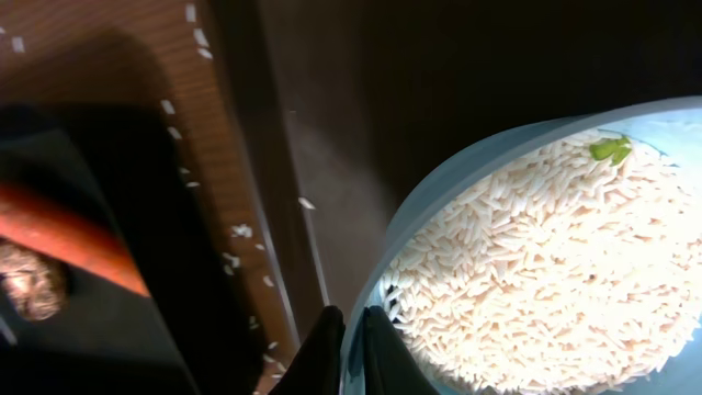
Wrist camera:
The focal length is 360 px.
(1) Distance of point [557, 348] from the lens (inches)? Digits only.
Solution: 4.7
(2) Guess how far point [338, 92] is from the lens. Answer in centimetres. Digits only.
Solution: 12.6
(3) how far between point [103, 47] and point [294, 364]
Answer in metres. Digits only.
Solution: 0.164
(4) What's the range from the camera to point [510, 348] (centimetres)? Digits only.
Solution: 12.2
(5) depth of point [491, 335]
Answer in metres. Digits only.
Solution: 0.121
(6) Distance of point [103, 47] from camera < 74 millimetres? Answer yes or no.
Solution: No
